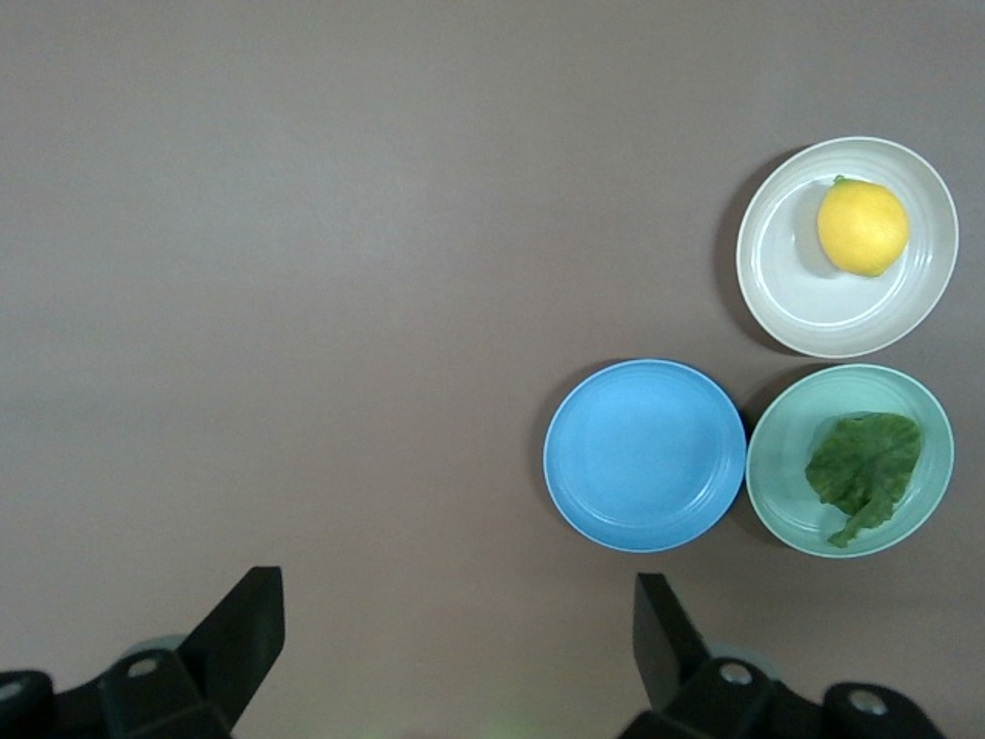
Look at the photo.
Prompt: Two boxes are each made to snugly fit one item, the blue plate @ [644, 447] or the lemon. Which box is made for the lemon, the bigger box or the smaller box?
Response: the smaller box

Prompt: Would it be a mistake to say the lemon is smaller than the blue plate @ [644, 447]?
Response: no

Prompt: In a top-to-bottom list of what's in the photo, would the lettuce be placed ahead of the lemon?
Response: no

